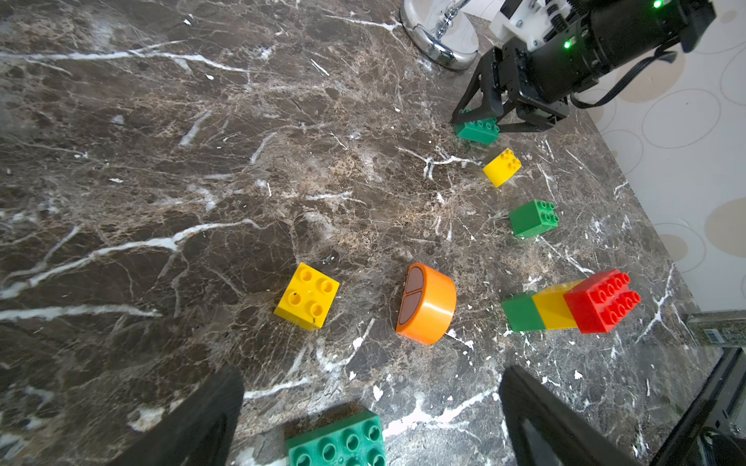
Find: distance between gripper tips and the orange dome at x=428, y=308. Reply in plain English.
The Euclidean distance from the gripper fingertips to the orange dome at x=428, y=308 is 13 cm.
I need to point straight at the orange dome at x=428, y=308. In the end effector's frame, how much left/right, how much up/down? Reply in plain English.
In the end effector's frame, pointing the fingers straight at the orange dome at x=428, y=308 calls for a shift of 5 cm to the right and 6 cm down.
